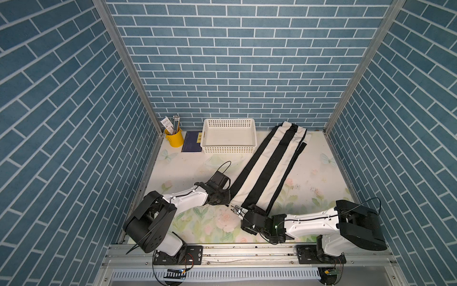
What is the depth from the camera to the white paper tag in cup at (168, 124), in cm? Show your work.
Edges: (163, 117), (173, 131)
Actual span ≈ 10.3 cm
Apparent span = √((173 − 163)² + (131 − 117)²) = 17 px
Focal length ≈ 180 px
Depth = focal length × actual span ÷ apparent span = 180 × 10.3 ÷ 17 = 109.1 cm
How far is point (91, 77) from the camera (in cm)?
67.3
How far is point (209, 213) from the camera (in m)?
0.873
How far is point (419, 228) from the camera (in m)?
0.639
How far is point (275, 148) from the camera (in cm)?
111.9
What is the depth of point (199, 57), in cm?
88.5
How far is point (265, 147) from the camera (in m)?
1.119
